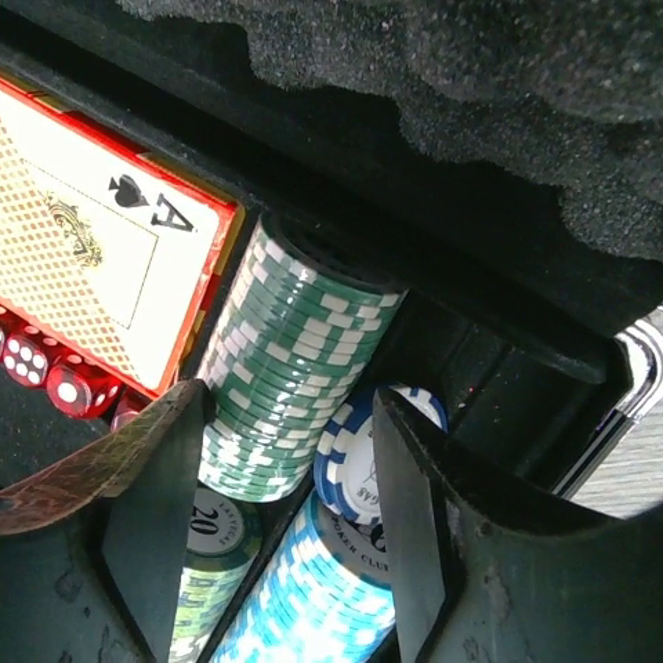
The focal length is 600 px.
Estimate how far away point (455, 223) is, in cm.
12.4
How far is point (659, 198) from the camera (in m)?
0.081
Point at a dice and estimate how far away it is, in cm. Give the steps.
Pixel: (80, 386)
Edges: (50, 370), (109, 407)
Size in pixels = sqrt((109 - 50)^2 + (407 - 370)^2) = 70 px
Physical size ≈ 2.2 cm
Distance from the camera = focal length * physical size / size in pixels = 600 * 2.2 / 70 = 18.9 cm
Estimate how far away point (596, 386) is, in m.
0.131
